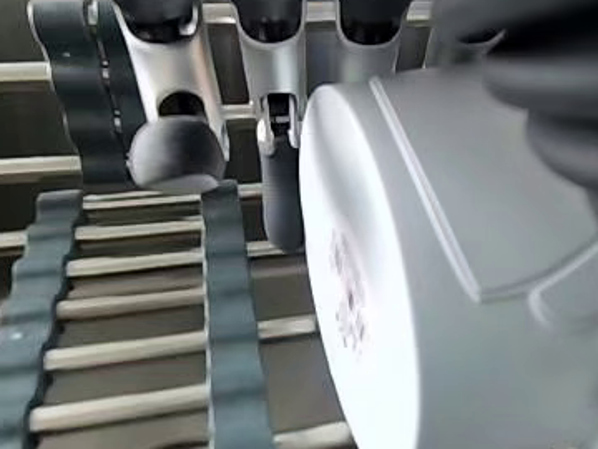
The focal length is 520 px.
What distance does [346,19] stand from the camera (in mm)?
130

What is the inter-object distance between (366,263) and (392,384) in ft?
0.08

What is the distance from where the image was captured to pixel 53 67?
18.9 centimetres

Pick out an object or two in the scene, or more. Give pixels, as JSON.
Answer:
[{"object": "cup", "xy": [432, 298]}]

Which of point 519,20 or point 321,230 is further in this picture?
point 321,230

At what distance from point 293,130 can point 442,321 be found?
94 mm

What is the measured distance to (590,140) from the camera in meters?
0.06

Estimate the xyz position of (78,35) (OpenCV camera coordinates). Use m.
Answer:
(-0.070, -0.061, 0.182)

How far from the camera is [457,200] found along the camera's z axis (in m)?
0.09

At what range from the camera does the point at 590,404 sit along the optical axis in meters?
0.09

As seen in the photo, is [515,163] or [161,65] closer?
[515,163]

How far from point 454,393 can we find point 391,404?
0.056 feet

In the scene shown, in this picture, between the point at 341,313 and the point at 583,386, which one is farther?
the point at 341,313

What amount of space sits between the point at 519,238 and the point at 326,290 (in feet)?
0.18

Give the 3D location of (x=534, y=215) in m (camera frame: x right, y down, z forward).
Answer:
(0.040, -0.002, 0.084)

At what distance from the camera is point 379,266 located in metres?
0.10

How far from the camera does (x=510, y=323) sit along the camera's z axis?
82 mm

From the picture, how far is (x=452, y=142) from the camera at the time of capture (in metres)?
0.09
